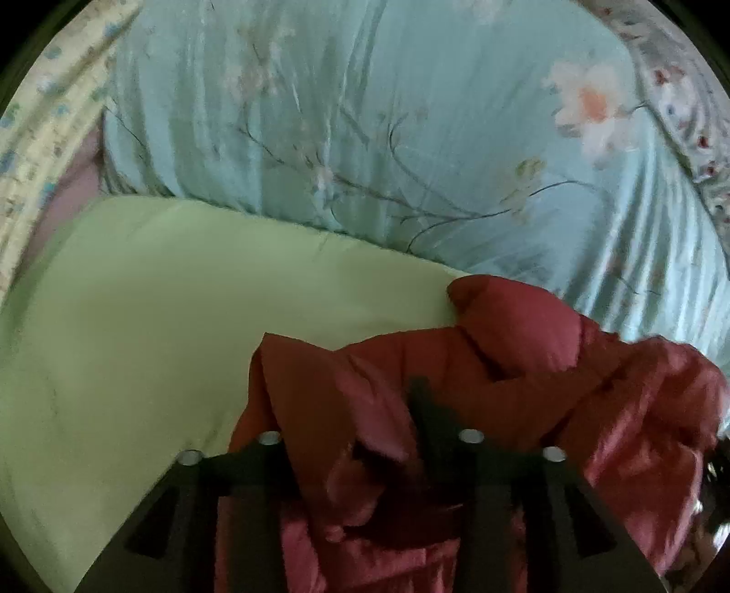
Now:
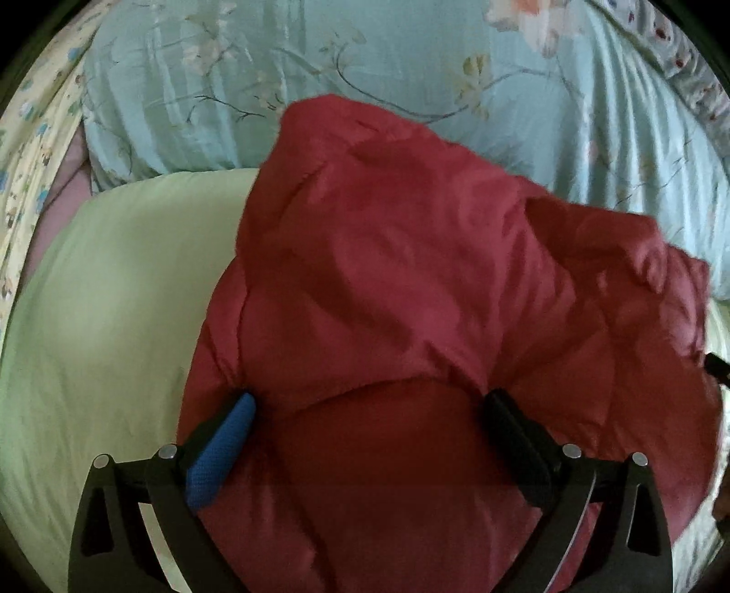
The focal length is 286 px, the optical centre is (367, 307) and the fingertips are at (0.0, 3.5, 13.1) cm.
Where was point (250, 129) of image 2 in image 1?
[280, 178]
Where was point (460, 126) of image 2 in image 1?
[496, 228]
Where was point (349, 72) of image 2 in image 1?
[402, 149]
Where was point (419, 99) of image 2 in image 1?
[464, 194]
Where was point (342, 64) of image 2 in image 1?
[396, 138]
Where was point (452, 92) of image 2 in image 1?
[499, 193]
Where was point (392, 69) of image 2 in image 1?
[446, 156]
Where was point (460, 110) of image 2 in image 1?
[501, 212]
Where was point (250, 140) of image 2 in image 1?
[277, 189]
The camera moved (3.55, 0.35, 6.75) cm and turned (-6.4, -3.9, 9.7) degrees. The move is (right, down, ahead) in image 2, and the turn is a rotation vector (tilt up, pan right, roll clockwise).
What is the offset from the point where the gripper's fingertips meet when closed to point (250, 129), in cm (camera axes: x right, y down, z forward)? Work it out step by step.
Same point in image 1: (280, 178)
Lens distortion: too large to triangulate
Depth ≈ 23.2 cm
Right of the camera ≈ -12.0 cm
Down from the camera ≈ -18.3 cm
Offset = (right, down, depth) − fingertips = (-12.0, -18.3, 23.2) − (0.0, 3.5, 13.1) = (-12.0, -21.8, 10.1) cm
Between the fingers? no
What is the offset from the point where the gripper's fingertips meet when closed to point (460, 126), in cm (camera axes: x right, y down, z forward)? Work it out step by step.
Same point in image 1: (496, 228)
Lens distortion: too large to triangulate
Depth ≈ 23.2 cm
Right of the camera ≈ 9.2 cm
Down from the camera ≈ -18.1 cm
Offset = (right, down, depth) − fingertips = (9.2, -18.1, 23.2) − (0.0, 3.5, 13.1) = (9.2, -21.6, 10.1) cm
Between the fingers? no
